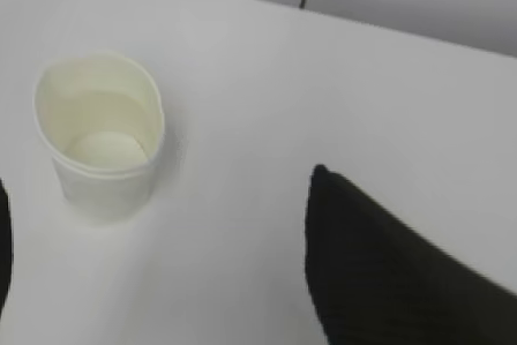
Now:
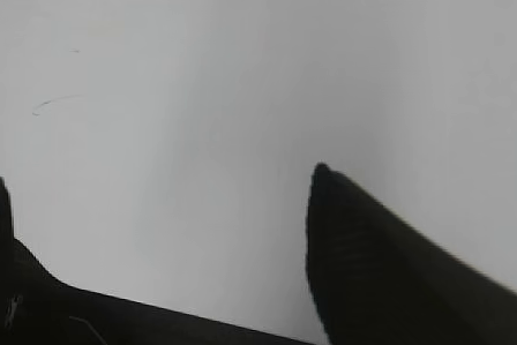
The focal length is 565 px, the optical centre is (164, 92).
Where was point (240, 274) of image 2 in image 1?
out of view
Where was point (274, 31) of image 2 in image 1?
out of view
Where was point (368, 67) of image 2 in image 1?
out of view
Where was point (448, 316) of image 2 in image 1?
on the gripper
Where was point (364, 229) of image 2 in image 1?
on the gripper
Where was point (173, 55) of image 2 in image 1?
out of view
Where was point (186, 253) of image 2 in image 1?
out of view
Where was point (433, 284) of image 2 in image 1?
on the gripper
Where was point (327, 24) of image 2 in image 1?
out of view
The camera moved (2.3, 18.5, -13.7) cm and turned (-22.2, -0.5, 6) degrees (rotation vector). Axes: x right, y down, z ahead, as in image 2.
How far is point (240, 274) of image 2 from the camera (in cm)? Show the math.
In image 1: out of view, so can't triangulate
Depth ≈ 37.9 cm
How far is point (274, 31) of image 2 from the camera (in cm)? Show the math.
In image 1: out of view, so can't triangulate
Depth ≈ 42.4 cm
